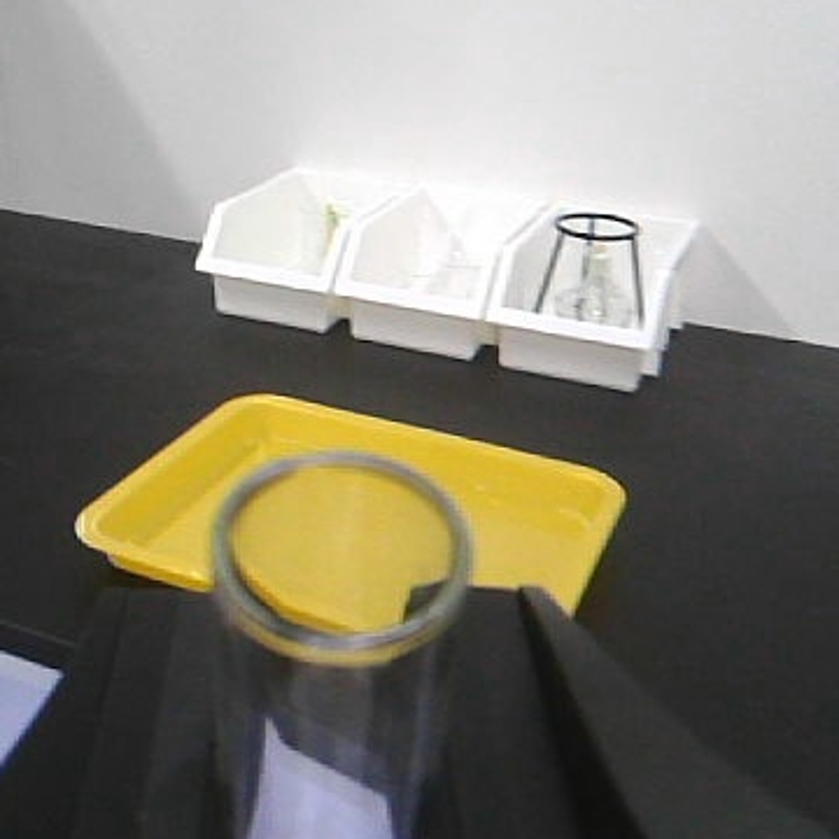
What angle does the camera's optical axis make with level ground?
26 deg

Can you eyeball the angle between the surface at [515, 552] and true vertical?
85 deg

